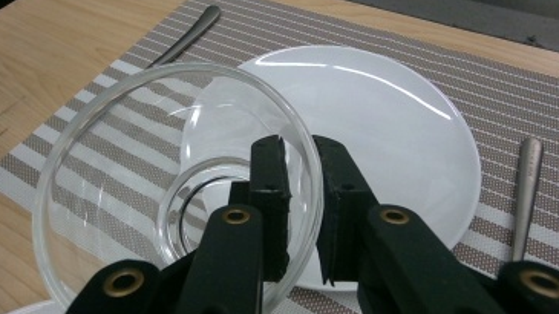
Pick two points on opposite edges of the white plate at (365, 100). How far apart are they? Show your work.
True span: about 17.6 cm
Opposite edges: (306, 47), (474, 207)
Apparent span = sqrt((474 - 306)^2 + (207 - 47)^2) = 232 px
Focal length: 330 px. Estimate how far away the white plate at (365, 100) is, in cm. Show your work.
Depth = focal length * true span / apparent span = 330 * 17.6 / 232 = 25.0 cm
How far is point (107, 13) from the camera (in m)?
0.37
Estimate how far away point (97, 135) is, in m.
0.14
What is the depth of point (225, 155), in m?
0.17
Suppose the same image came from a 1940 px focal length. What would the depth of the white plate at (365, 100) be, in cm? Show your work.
Depth = focal length * true span / apparent span = 1940 * 17.6 / 232 = 147.2 cm
